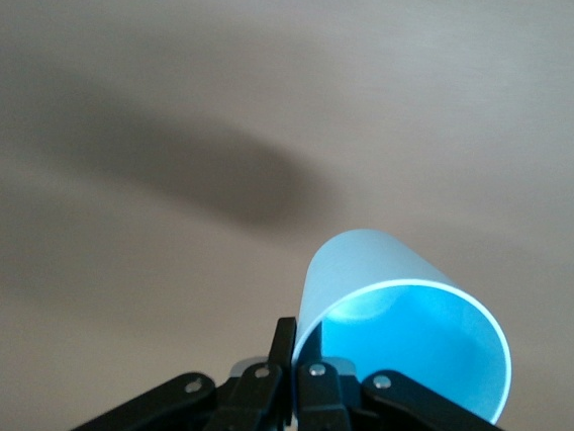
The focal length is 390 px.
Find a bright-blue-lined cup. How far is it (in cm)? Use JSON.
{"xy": [387, 311], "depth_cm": 21.3}
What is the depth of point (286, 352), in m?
0.130
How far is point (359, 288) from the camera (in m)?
0.123
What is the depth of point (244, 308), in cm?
34.6
